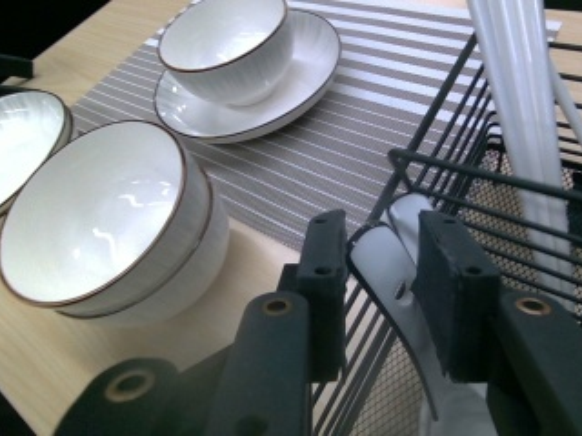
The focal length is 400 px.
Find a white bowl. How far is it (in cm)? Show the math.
Pixel: (224, 49)
Opposite edges: (159, 52), (291, 52)
Size in the image = 291 − 159 = 132 px
True size ≈ 11.2 cm
Depth = focal length × true size ÷ size in the image = 400 × 11.2 ÷ 132 = 33.9 cm
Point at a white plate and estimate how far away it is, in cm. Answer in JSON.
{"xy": [217, 122], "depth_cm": 36.2}
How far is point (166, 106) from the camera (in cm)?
36.5
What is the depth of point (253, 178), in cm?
32.8
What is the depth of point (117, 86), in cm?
45.5
